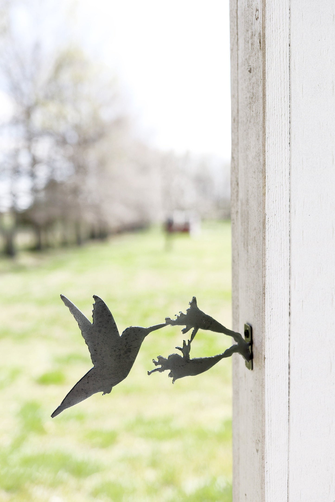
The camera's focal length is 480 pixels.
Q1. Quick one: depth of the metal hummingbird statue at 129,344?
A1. Somewhere near 54 cm.

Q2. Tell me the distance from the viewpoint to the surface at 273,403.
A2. 56 cm.

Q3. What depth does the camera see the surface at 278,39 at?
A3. 53 cm from the camera.

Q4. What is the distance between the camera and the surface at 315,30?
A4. About 55 cm.

